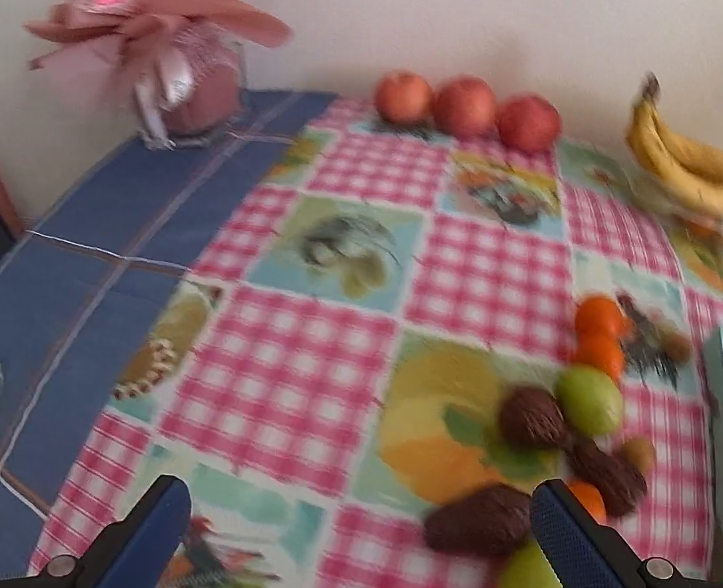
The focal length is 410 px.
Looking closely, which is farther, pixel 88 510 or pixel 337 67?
pixel 337 67

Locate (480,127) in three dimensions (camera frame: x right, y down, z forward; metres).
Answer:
(0.138, -0.200, 0.441)

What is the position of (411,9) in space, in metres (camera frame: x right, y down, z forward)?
(0.066, -0.381, 0.444)

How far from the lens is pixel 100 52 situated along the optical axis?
1.016ft

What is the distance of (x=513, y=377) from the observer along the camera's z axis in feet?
0.81

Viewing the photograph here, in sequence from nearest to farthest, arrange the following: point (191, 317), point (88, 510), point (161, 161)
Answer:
point (88, 510)
point (191, 317)
point (161, 161)

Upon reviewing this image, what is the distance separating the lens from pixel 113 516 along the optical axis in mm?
181

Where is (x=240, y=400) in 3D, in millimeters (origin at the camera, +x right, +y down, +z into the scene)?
(-75, 64, 236)

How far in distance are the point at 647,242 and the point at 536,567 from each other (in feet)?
1.10

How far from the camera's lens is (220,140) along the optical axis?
46.9 centimetres

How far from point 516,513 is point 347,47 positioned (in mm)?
578

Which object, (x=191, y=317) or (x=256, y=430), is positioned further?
(x=191, y=317)

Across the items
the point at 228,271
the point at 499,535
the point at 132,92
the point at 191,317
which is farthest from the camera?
the point at 132,92

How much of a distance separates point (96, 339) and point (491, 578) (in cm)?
31.7

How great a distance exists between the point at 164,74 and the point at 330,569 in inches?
17.30

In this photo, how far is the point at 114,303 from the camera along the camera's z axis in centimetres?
29.3

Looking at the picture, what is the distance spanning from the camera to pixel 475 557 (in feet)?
0.57

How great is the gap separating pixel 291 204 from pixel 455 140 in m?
0.22

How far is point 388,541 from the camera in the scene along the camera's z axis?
0.593ft

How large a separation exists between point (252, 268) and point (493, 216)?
0.21 m

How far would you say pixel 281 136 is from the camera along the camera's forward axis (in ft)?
1.52

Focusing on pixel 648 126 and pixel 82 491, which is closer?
pixel 82 491

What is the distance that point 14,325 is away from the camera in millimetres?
283
